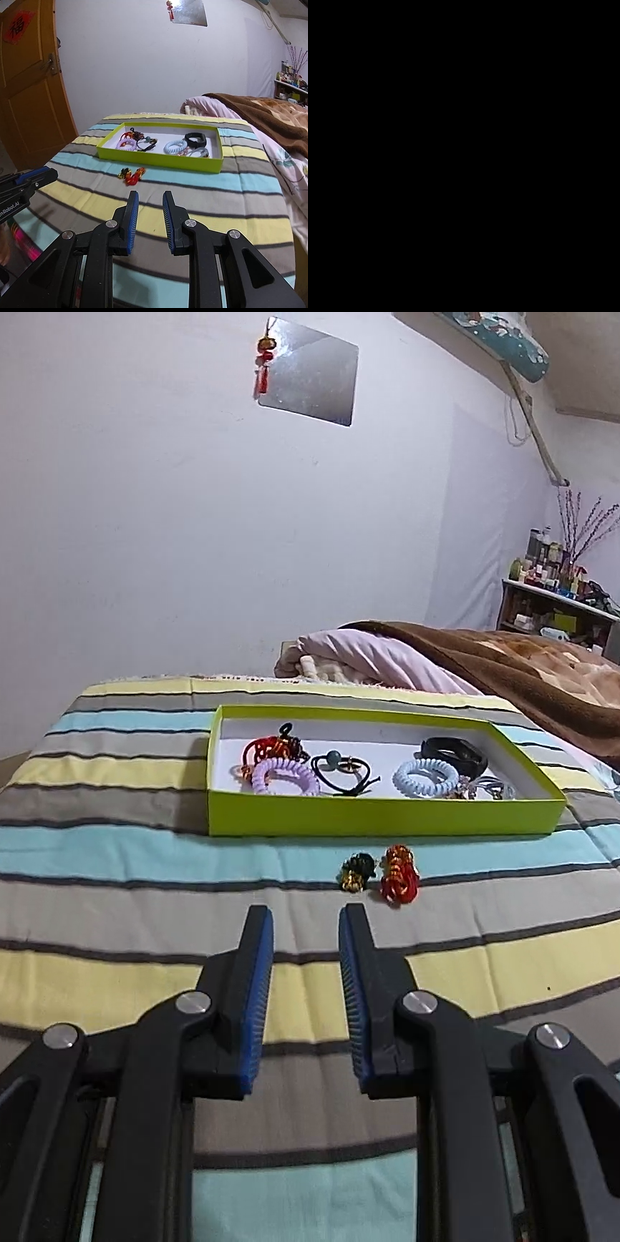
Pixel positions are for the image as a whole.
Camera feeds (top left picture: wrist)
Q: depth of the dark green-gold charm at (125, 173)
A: I'd say 0.279 m.
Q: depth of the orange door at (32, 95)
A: I'd say 0.807 m.
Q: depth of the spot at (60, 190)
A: I'd say 0.258 m.
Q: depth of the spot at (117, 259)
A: I'd say 0.146 m.
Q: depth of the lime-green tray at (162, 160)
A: I'd say 0.285 m.
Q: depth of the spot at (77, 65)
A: I'd say 1.048 m.
